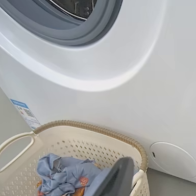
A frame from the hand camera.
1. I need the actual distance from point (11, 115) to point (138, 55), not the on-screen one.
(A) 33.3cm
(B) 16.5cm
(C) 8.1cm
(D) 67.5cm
D
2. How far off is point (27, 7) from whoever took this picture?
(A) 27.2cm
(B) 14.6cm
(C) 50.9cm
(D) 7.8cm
C
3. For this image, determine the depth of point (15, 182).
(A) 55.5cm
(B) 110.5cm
A
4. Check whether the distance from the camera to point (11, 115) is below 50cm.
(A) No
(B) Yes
A
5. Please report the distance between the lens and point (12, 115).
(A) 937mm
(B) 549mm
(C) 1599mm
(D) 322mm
A
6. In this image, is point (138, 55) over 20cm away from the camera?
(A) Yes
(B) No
A
